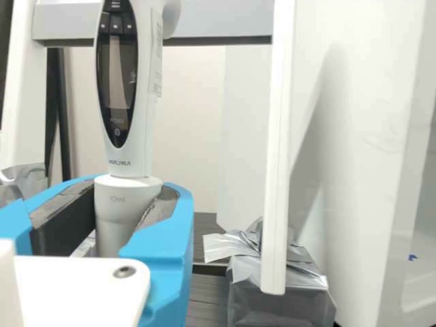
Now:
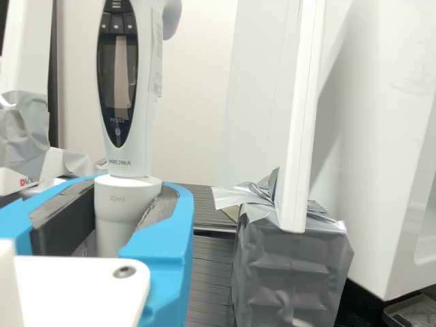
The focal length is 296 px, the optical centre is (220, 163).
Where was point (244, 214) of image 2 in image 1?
[231, 270]
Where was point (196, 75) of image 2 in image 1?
[198, 99]
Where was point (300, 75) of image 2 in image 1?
[271, 140]
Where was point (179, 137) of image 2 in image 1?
[185, 160]
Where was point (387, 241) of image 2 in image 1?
[371, 292]
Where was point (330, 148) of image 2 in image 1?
[315, 194]
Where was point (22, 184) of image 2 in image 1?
hidden
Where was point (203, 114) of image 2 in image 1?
[207, 136]
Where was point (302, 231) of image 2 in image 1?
[282, 293]
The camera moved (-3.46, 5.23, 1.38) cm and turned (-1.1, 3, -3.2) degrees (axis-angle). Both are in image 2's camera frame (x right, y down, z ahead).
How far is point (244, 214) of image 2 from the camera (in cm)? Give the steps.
Match in image 1: (231, 270)
Lens distortion: small
With the camera's turn undone = (231, 270) rotated by (1.1, -3, 3.2) degrees = (210, 264)
Parallax in y = 264 - 214 = 50 px
Pixels from centre = 264 - 163 = 101 px
Depth = (focal length * move down - pixels from centre * move ahead) / parallax = (296 * 5.23 - 101 * 1.38) / 50 = (1548.08 - 139.38) / 50 = 1408.7 / 50 = 28.2 cm
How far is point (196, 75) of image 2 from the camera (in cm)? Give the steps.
Match in image 1: (198, 99)
Lens distortion: small
With the camera's turn undone = (198, 99) rotated by (1.1, -3, 3.2) degrees = (186, 91)
Parallax in y = 91 - 75 = 16 px
Pixels from centre = 91 - 163 = -72 px
Depth = (focal length * move down - pixels from centre * move ahead) / parallax = (296 * 5.23 - (-72) * 1.38) / 16 = (1548.08 - (-99.36)) / 16 = 1647.44 / 16 = 103.0 cm
